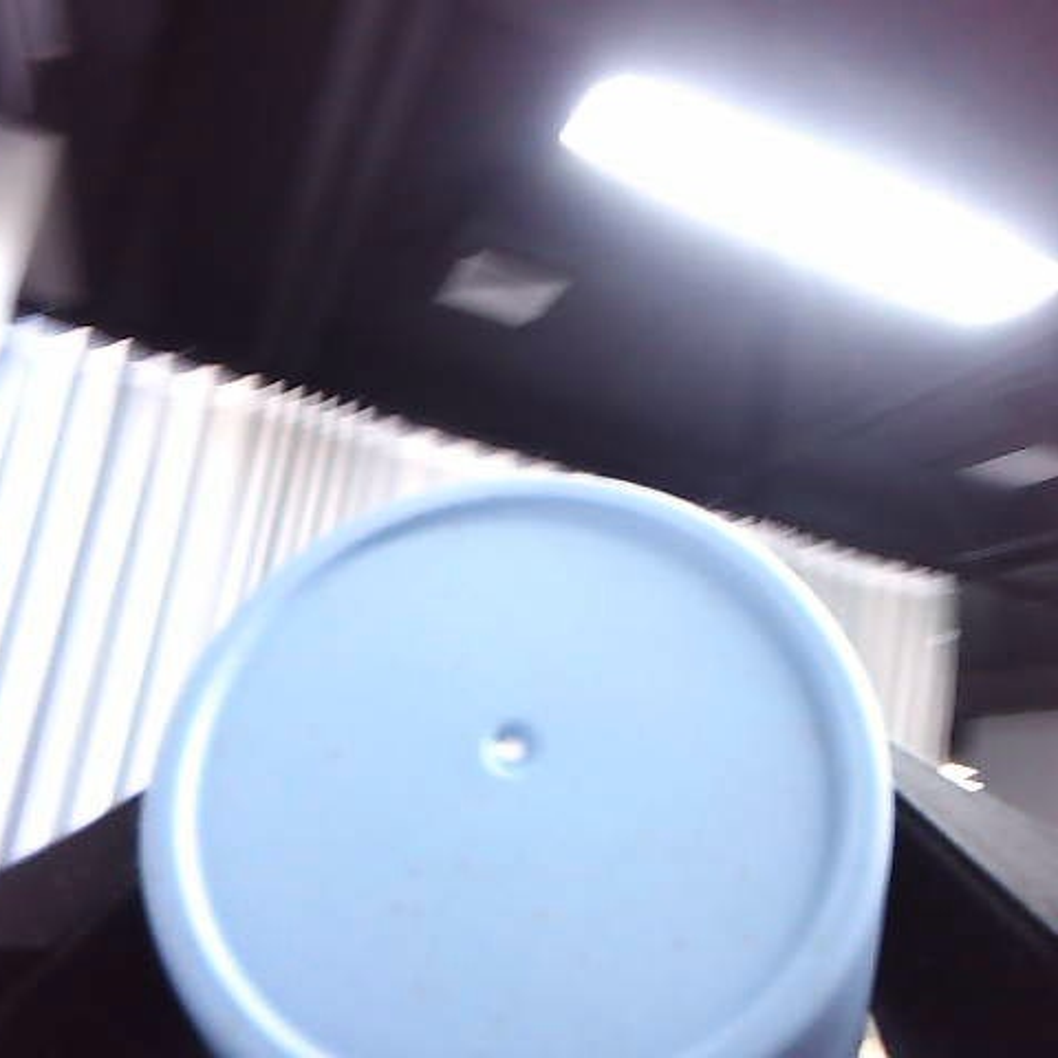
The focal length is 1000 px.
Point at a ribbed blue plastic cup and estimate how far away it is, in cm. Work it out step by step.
Pixel: (523, 776)
Endpoints: (159, 768), (887, 768)
Span in pixels = 887 - 159 = 728 px
Physical span: about 7.0 cm
Depth = focal length * physical span / span in pixels = 1000 * 7.0 / 728 = 9.6 cm
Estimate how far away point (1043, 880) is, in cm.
9.1
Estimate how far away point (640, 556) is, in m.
0.11
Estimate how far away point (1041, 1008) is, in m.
0.09
